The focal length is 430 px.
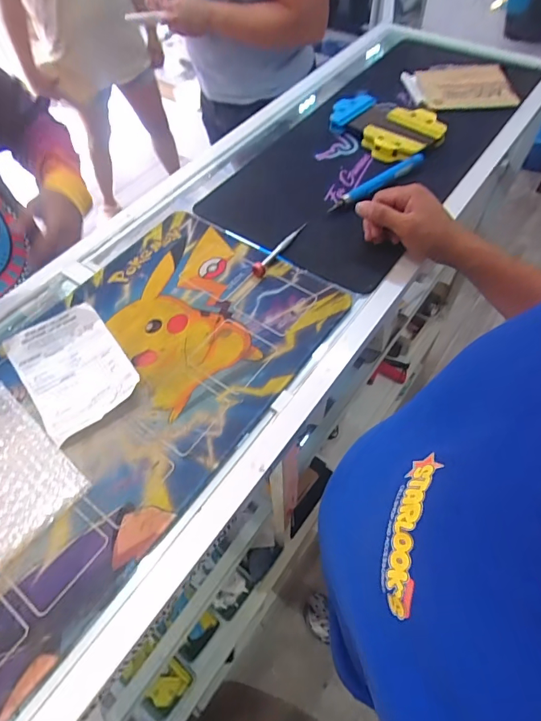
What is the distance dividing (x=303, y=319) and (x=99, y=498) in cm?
28.7

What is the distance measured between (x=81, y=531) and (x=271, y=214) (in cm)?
55.6

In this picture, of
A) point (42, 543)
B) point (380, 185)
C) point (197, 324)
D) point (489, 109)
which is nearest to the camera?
point (42, 543)

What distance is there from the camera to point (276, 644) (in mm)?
1211

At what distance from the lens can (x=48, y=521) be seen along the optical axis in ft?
1.272

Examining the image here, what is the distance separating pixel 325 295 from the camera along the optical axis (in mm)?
535

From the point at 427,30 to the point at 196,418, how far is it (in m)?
1.589

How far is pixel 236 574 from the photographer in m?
0.985

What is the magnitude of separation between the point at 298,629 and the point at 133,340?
110.2 centimetres

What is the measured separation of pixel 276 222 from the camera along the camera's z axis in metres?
0.750

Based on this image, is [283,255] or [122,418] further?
[283,255]

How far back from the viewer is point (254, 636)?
47.82 inches

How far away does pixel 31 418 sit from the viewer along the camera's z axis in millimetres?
448

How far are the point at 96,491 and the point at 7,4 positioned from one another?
2.215m

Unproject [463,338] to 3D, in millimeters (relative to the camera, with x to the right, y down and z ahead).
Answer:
(793, -90, 1782)

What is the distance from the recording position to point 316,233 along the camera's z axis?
1.925ft

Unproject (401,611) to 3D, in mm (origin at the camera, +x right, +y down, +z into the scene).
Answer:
(68, 130, 224)

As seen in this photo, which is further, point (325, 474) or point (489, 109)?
point (325, 474)

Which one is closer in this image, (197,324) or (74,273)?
(197,324)

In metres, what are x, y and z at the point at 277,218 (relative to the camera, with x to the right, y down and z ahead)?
(0.011, -0.243, 0.745)

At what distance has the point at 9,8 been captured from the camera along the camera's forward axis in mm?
1734

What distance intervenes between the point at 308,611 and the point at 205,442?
1.020 metres

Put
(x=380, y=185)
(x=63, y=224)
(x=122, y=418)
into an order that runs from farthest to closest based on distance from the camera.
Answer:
(x=63, y=224) > (x=380, y=185) > (x=122, y=418)
